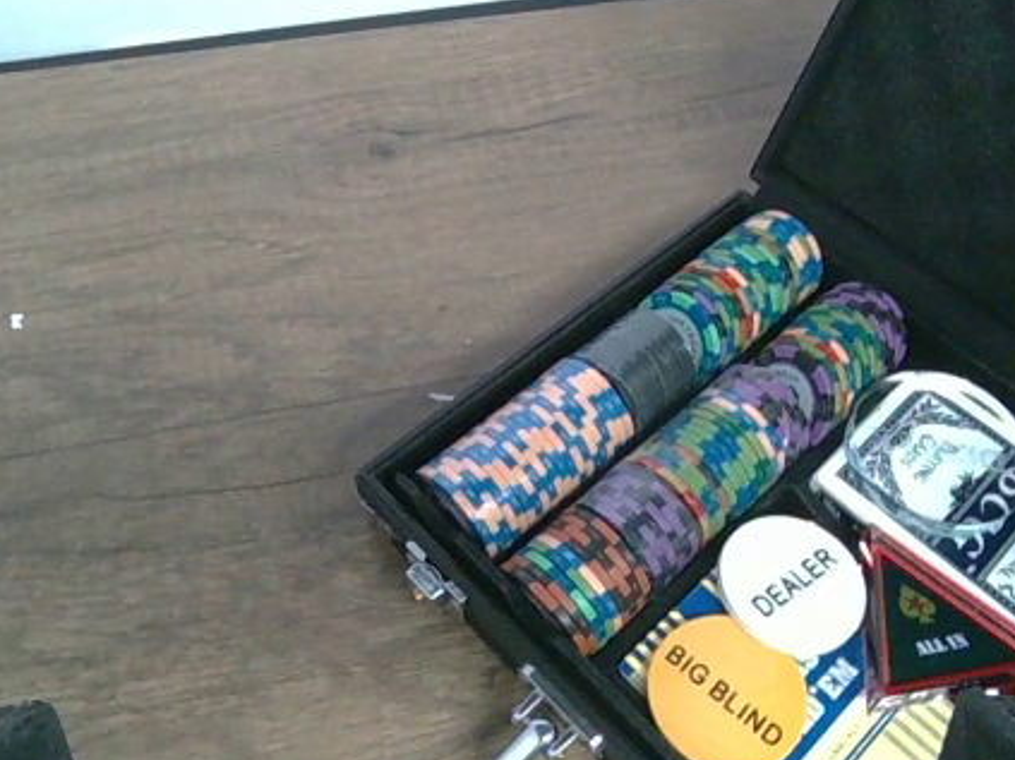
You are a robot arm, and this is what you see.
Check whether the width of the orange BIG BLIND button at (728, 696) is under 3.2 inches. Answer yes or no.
Yes
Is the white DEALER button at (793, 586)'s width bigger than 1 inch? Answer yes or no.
Yes
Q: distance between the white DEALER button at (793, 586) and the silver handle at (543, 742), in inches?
~3.6 inches
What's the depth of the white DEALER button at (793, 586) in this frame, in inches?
~11.5 inches
